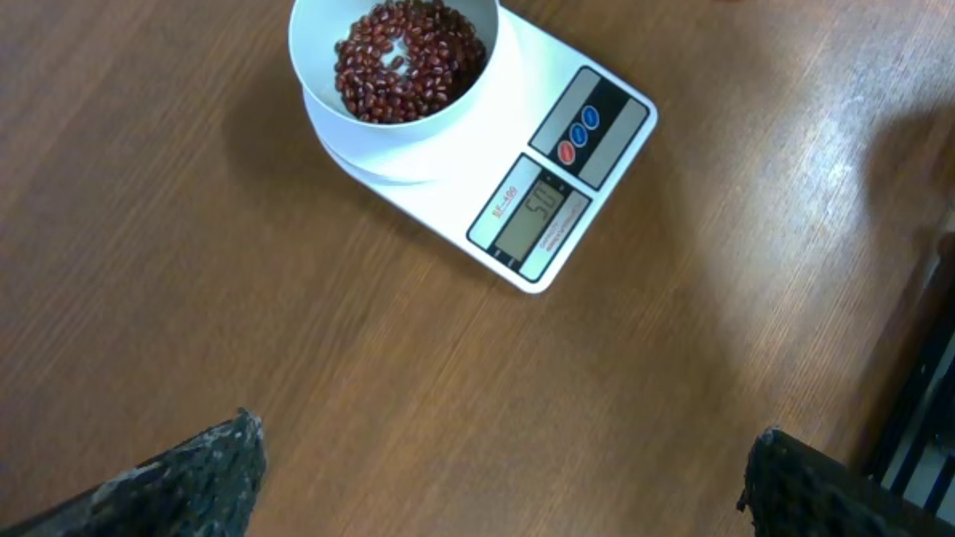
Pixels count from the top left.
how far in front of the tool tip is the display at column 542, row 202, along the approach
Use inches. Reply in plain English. In the pointing direction, the distance still to close between the jaws and the display at column 542, row 202 is 9.9in.
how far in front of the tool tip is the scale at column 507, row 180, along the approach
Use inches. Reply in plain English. In the pointing direction, the distance still to close between the jaws and the scale at column 507, row 180 is 10.2in.
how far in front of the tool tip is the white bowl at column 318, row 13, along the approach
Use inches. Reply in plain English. In the pointing direction, the distance still to close between the jaws and the white bowl at column 318, row 13 is 10.7in.
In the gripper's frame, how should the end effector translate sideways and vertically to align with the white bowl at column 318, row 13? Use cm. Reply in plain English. To center the white bowl at column 318, row 13 on the tool axis, the gripper moves 11.6cm left and 7.4cm up.
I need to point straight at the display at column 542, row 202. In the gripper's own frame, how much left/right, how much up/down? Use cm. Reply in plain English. To line the gripper up with the display at column 542, row 202 in its own frame, it should move 1.9cm right and 3.8cm down.
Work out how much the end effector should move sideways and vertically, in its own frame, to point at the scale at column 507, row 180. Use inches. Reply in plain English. The in-plane displacement from the gripper axis to the scale at column 507, row 180 amounts to 0.2in left and 1.0in down.
